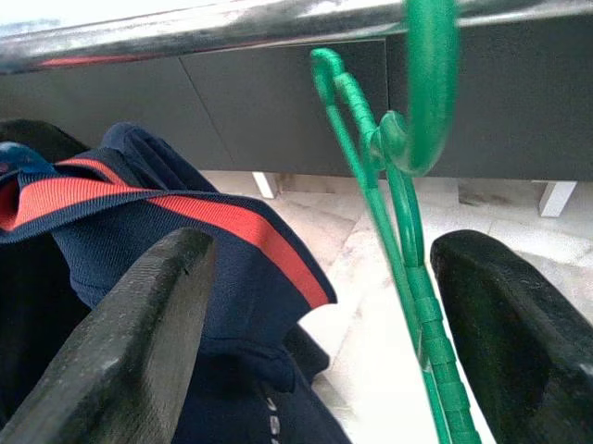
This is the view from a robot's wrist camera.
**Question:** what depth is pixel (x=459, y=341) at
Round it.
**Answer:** 0.09 m, roughly.

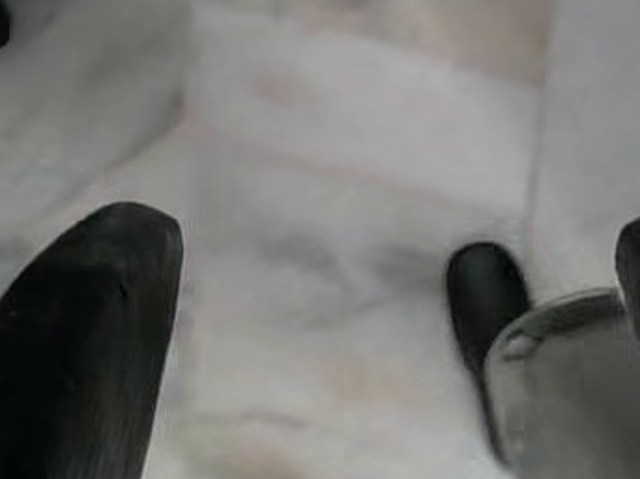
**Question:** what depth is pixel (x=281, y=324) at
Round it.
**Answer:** 0.66 m, roughly.

